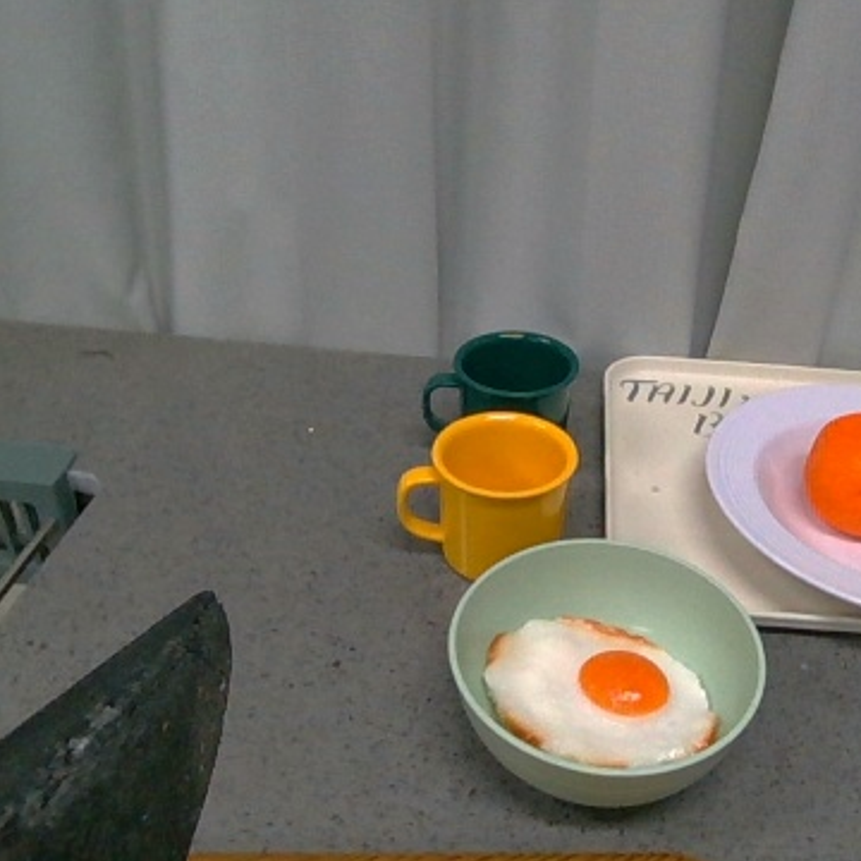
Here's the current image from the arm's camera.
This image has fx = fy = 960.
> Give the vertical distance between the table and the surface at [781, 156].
about 18.1 centimetres
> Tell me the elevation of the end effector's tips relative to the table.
about 27.6 centimetres
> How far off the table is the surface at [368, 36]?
about 23.6 centimetres
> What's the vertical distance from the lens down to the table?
about 34.6 centimetres
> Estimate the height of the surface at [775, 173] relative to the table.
about 16.9 centimetres
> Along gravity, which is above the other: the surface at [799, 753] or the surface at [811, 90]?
the surface at [811, 90]
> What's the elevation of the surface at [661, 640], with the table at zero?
about 2.7 centimetres
